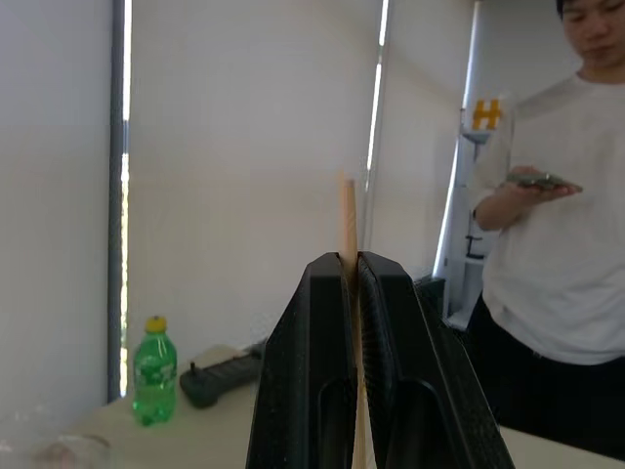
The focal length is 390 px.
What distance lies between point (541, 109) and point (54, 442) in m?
1.17

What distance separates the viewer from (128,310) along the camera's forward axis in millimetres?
1017

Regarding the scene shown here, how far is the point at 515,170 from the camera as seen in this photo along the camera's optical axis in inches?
33.61

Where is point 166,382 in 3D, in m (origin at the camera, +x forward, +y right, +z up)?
(0.582, -0.221, -0.222)

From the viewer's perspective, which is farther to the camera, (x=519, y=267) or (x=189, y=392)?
(x=519, y=267)

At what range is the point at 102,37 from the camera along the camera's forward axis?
824mm

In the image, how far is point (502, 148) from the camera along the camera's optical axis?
102.2cm

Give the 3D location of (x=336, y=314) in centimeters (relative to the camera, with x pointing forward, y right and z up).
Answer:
(6.8, 0.4, -1.4)

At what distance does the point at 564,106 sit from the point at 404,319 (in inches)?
42.59

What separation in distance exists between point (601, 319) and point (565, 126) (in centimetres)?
45.0

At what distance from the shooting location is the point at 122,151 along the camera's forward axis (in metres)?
0.91

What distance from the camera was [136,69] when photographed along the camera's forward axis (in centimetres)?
91.9

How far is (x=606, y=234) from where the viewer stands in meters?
0.84

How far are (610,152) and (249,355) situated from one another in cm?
89.9

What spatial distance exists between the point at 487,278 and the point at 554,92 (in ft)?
1.63

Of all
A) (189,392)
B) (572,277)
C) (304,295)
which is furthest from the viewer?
(572,277)

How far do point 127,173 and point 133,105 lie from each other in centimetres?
16.5

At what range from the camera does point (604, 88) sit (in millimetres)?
878

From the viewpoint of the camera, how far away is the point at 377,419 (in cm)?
6.8

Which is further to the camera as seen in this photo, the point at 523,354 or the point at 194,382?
the point at 523,354

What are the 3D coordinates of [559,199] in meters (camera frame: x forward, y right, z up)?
(0.887, 0.570, 0.084)

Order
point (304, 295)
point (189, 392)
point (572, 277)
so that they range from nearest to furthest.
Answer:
point (304, 295), point (189, 392), point (572, 277)

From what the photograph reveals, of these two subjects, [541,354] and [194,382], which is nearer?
[194,382]
